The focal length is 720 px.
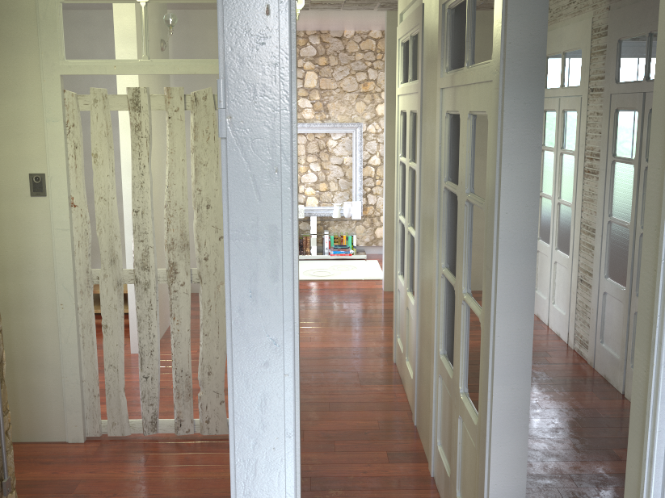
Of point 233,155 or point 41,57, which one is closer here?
point 233,155

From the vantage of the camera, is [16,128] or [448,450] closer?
[448,450]

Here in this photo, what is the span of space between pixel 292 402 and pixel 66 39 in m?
6.97

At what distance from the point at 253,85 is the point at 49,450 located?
3.69 meters

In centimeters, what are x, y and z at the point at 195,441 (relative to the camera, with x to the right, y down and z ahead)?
(-83, 117, 436)

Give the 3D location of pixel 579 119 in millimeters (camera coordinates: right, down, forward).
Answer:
(1994, -1050, 5779)

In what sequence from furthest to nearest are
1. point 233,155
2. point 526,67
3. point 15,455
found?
point 15,455
point 526,67
point 233,155

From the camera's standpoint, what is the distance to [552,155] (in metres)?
6.48

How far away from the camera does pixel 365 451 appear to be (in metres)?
4.24

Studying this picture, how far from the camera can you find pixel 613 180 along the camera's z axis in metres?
5.18

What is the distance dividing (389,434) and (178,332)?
1.44 metres

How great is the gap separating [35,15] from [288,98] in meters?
3.22

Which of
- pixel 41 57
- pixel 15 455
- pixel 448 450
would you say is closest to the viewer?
pixel 448 450

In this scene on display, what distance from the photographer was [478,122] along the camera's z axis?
758 cm

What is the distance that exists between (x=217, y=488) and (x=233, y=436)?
2.65 meters

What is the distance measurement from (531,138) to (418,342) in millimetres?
2229

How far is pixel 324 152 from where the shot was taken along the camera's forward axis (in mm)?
9607

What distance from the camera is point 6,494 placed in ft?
9.85

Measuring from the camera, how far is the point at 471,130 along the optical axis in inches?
118

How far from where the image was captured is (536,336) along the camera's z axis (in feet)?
20.9

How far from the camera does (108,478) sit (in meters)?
3.92

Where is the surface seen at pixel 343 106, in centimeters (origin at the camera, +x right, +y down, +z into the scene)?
(15, -191, 950)

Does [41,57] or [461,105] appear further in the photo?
[41,57]
